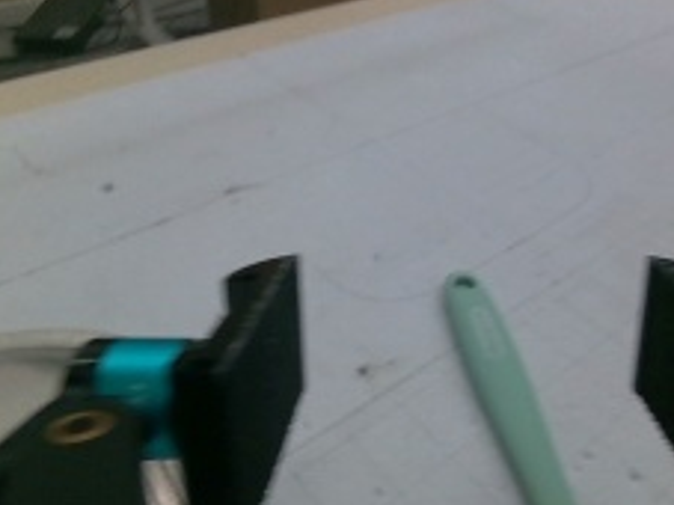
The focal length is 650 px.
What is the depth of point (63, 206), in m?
0.272
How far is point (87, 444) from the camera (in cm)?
6.2
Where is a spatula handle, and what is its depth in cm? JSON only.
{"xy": [515, 420], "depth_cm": 20.0}
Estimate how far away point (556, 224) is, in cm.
28.2
